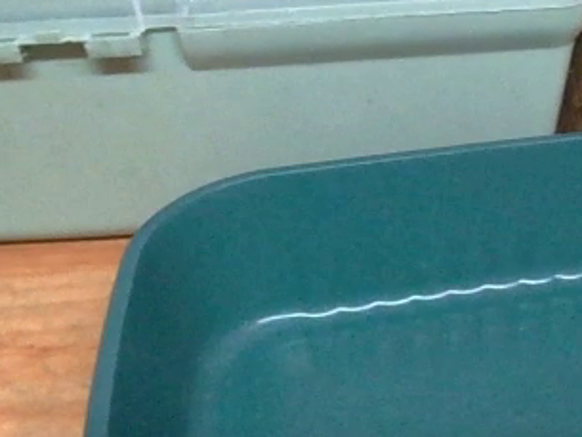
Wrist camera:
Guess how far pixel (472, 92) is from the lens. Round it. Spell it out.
Thirty-one centimetres.
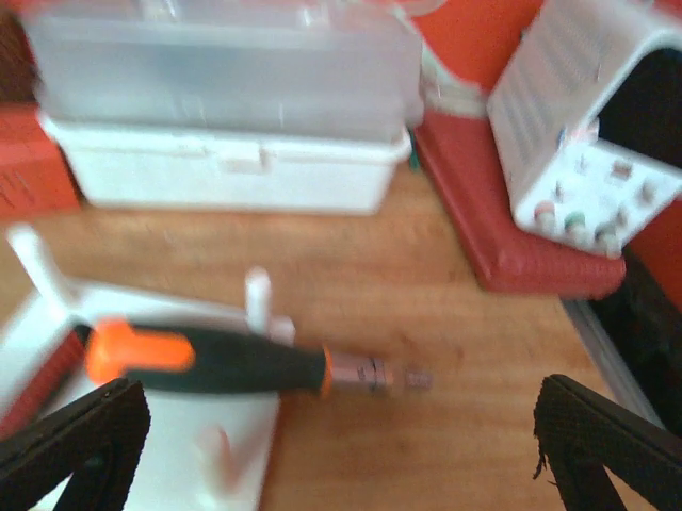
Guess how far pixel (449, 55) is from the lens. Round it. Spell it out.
Forty-five centimetres.
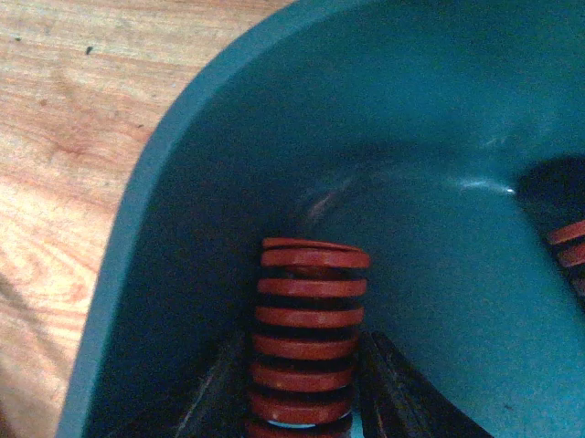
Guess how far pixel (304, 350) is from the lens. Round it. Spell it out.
Eight centimetres.
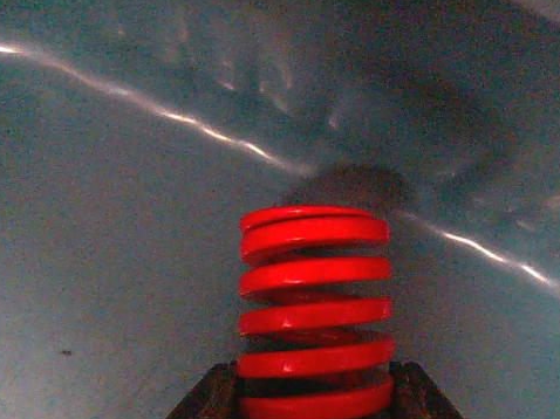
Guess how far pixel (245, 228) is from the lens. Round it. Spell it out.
Nine centimetres.
